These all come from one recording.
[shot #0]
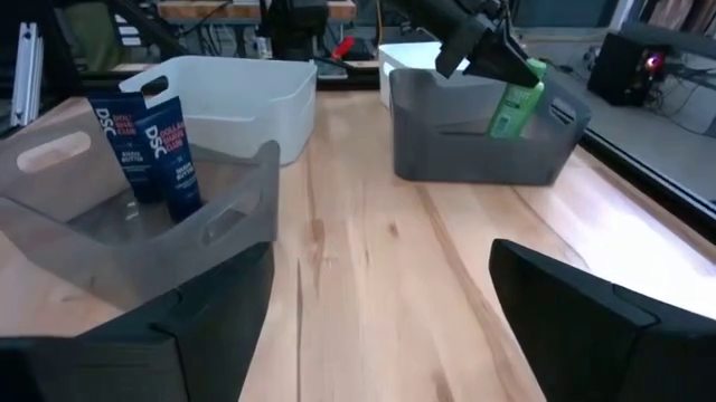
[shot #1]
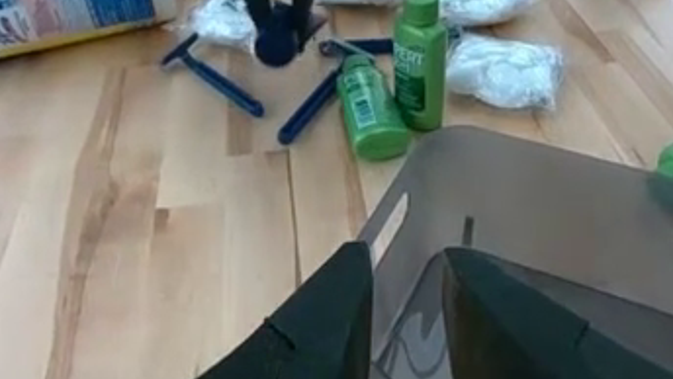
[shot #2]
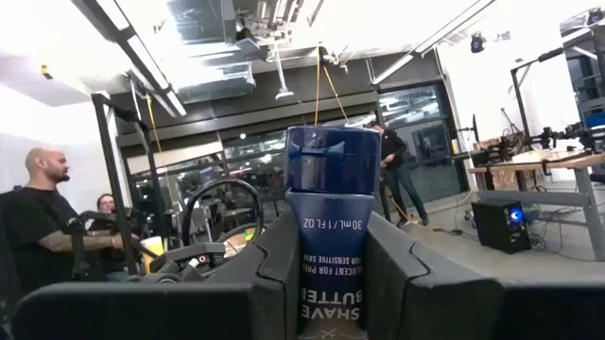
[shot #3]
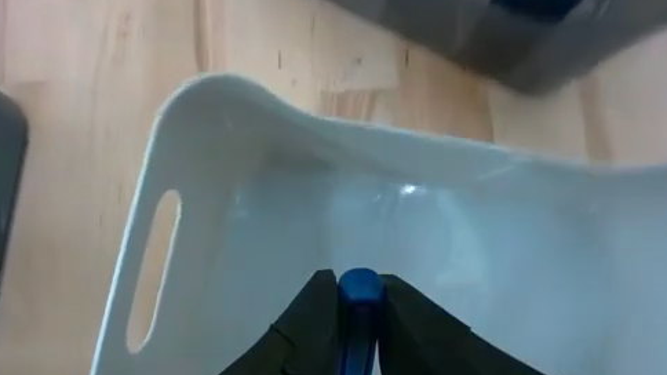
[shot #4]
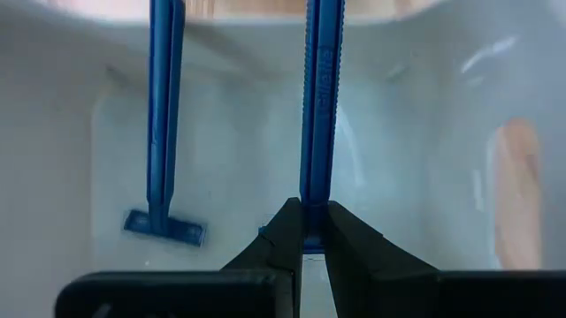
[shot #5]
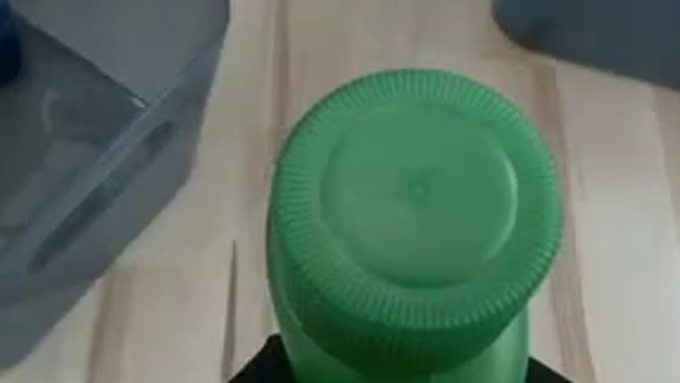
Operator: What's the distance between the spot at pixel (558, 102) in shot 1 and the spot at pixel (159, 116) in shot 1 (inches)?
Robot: It's about 11.6 in.
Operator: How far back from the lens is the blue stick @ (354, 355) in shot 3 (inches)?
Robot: Its depth is about 3.7 in.
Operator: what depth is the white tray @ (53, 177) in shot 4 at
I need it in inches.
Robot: I'd say 6.1 in.
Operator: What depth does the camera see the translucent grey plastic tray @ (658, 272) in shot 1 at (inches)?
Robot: 12.2 in or so.
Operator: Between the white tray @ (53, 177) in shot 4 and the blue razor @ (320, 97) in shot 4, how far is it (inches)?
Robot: I get 6.2 in.
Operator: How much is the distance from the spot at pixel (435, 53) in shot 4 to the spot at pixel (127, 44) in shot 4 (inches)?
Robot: 6.8 in or so.
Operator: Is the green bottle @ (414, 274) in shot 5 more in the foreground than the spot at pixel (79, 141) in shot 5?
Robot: yes
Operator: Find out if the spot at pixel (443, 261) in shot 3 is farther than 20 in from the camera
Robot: no
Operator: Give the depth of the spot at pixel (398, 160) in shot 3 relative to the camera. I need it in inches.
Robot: That's 8.0 in.
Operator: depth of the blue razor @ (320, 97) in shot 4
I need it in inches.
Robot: Roughly 3.3 in from the viewpoint.
